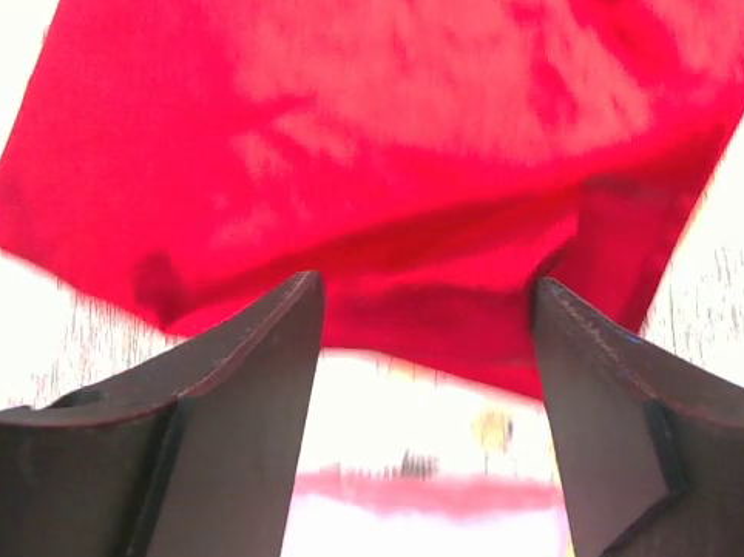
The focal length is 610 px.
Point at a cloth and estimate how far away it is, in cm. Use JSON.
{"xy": [437, 74], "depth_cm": 22.3}
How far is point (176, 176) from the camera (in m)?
0.22
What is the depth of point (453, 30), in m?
0.22
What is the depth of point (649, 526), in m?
0.07
